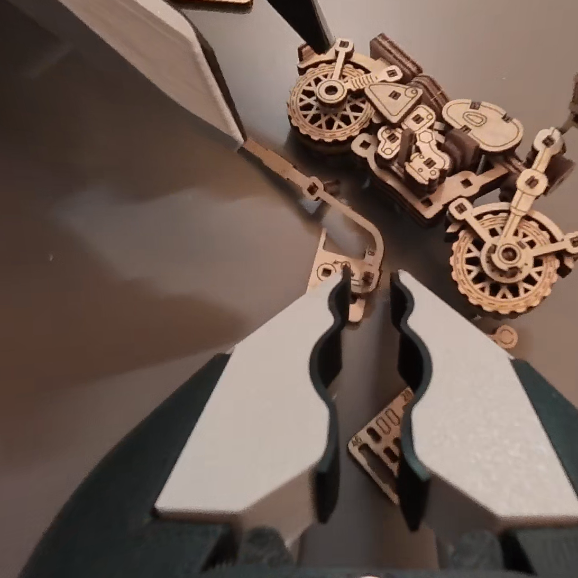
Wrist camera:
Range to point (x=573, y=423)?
Roughly 68 millimetres.

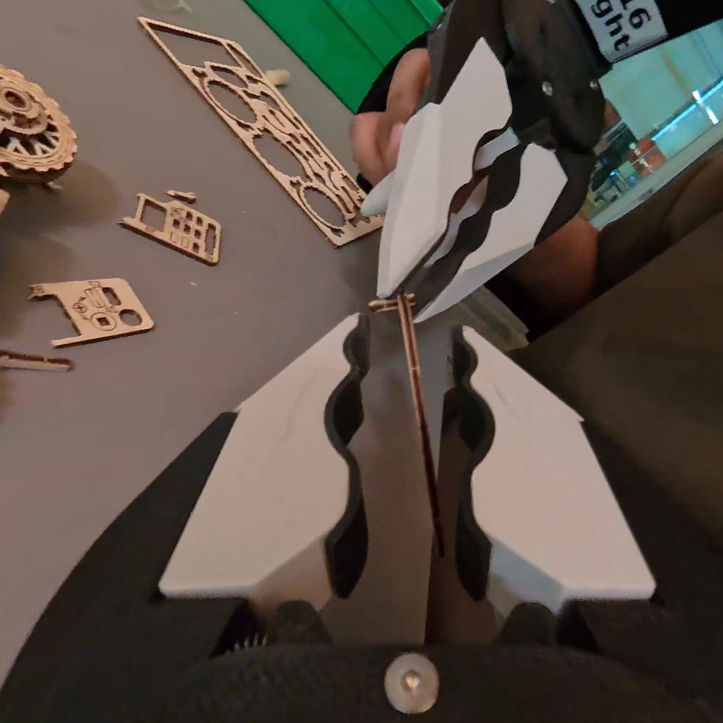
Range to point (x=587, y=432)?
Roughly 85 millimetres.

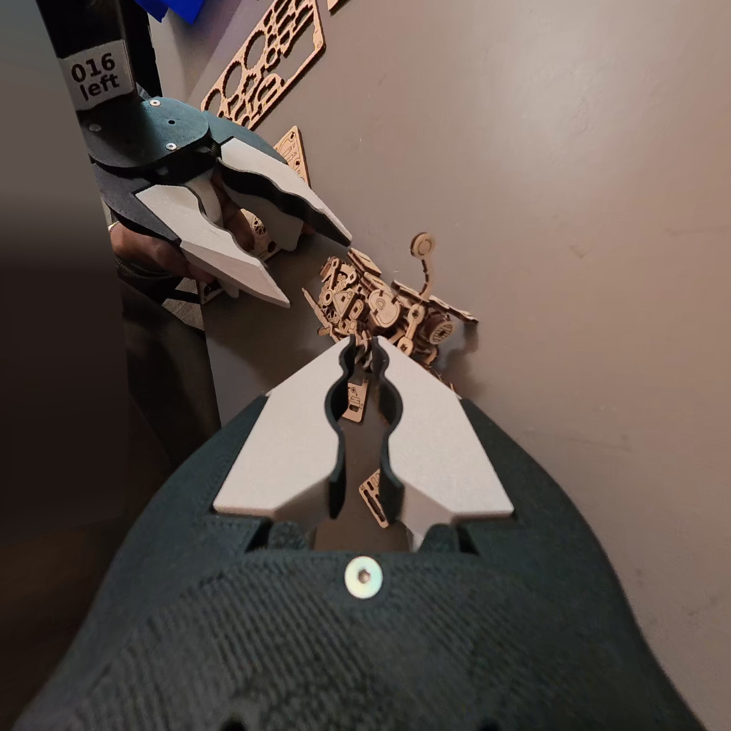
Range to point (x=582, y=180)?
Roughly 139 millimetres.

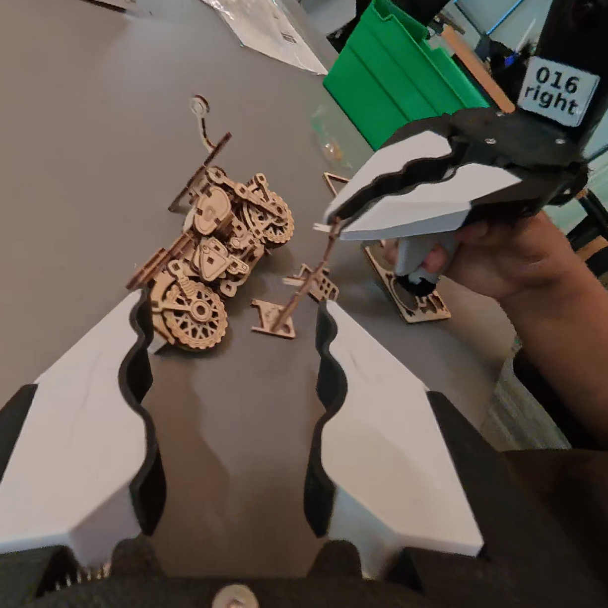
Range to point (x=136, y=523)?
Roughly 63 millimetres.

